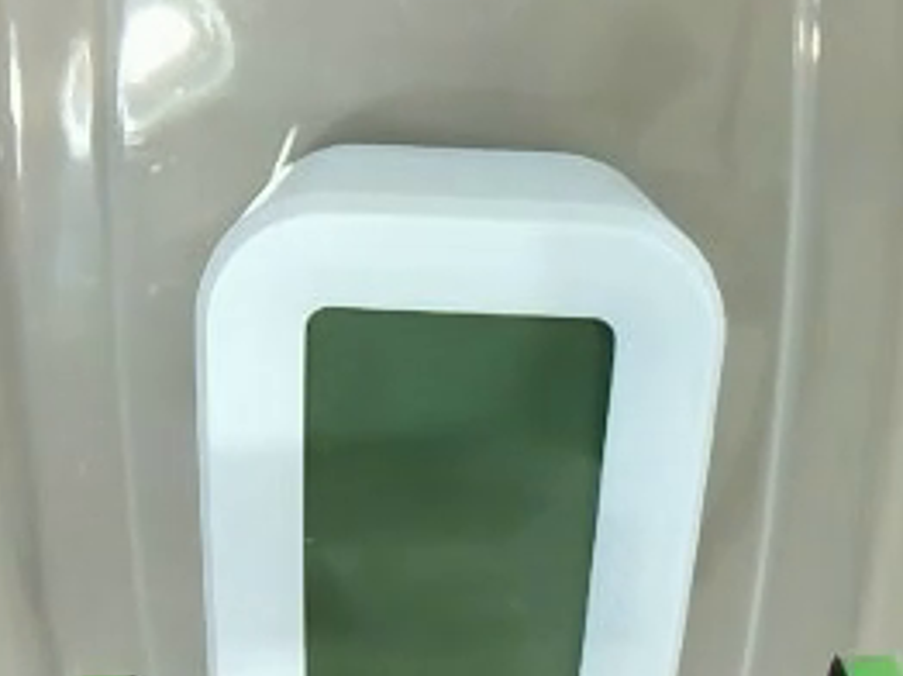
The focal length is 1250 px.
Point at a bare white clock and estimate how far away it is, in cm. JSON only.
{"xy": [460, 557], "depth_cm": 17.2}
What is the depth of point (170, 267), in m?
0.21
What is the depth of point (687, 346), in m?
0.16
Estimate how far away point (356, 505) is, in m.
0.17
